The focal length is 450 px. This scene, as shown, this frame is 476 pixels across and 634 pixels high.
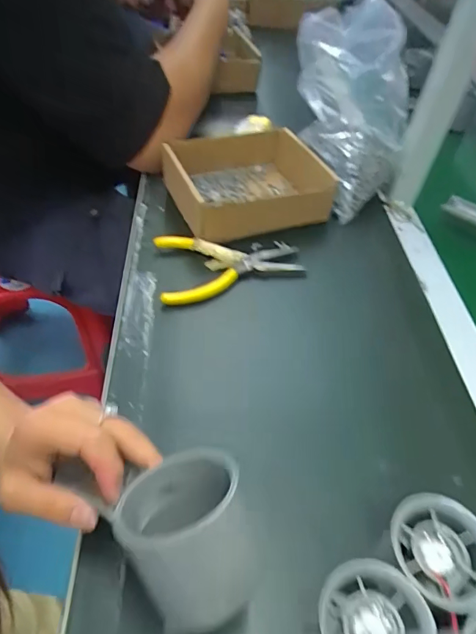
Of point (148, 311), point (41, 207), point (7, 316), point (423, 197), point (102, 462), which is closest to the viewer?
point (102, 462)

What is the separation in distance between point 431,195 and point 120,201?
0.437m

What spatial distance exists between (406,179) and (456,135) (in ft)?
1.087

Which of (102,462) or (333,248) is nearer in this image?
(102,462)

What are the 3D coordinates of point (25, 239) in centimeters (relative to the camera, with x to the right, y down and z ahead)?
(-34.4, -12.7, 73.1)

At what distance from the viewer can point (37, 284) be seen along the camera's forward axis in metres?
0.761

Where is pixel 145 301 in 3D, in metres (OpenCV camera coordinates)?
(-0.087, -0.015, 0.421)

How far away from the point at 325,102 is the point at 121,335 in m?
0.369

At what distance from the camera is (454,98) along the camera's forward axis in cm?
44.2

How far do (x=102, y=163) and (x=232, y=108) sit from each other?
252 mm

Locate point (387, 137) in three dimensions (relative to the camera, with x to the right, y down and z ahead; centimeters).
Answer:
(17.7, -21.2, 53.3)

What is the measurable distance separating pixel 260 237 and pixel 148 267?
0.406ft

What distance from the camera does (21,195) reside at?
27.41 inches

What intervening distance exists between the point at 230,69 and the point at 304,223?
393 millimetres

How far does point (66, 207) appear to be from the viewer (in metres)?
0.687

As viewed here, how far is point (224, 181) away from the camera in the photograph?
1.786ft

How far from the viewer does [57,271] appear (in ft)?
2.468

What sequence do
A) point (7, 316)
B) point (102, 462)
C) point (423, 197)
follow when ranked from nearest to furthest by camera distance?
point (102, 462)
point (423, 197)
point (7, 316)

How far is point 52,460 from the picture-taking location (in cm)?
27.0

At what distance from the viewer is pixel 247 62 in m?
0.692

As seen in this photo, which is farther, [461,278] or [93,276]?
[93,276]

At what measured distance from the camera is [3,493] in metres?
0.254
